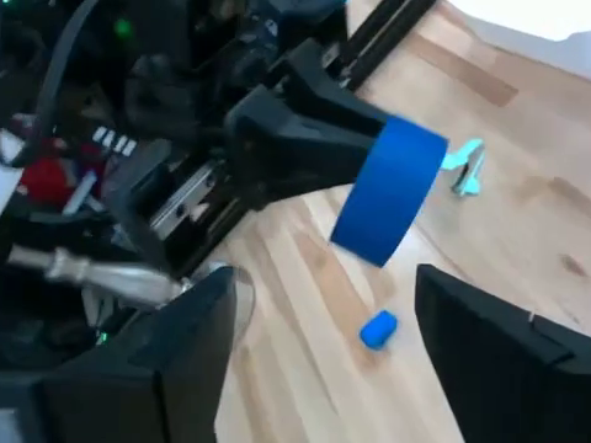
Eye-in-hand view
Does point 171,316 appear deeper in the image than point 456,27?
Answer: no
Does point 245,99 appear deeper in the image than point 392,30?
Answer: no
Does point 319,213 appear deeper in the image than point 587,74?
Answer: yes
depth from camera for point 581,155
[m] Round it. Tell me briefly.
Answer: 0.34 metres.
